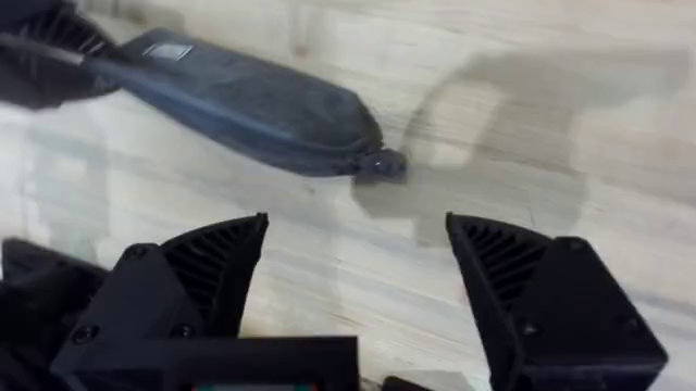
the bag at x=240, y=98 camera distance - 302 millimetres
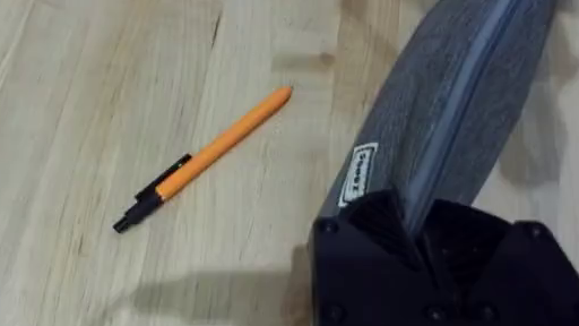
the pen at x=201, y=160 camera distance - 269 millimetres
